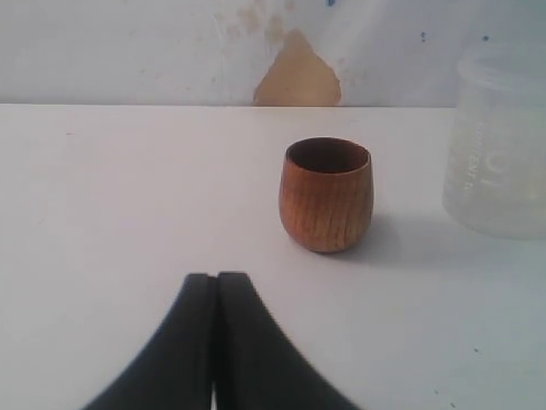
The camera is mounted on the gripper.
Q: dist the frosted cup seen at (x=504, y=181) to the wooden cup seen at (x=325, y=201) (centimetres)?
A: 15.4 cm.
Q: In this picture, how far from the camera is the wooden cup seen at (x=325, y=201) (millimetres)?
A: 416 mm.
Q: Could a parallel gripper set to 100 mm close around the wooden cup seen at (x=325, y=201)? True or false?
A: True.
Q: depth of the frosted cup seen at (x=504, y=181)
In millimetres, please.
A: 448 mm.
